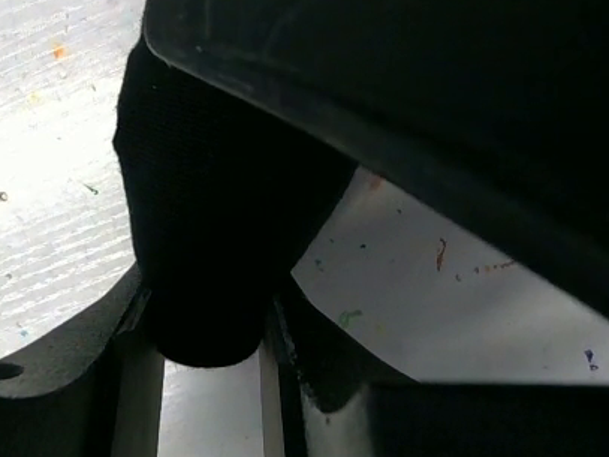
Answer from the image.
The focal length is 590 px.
(1) The spot at column 18, row 309: how much farther than the spot at column 98, row 420?
Solution: 92 millimetres
(2) depth from camera for the spot at column 365, row 237
Solution: 165 millimetres
(3) What distance separates the spot at column 33, row 351 from the camera?
Solution: 82 millimetres
(4) For the spot at column 3, row 185 and the spot at column 159, row 77, whose distance to the camera is larger?
Solution: the spot at column 3, row 185
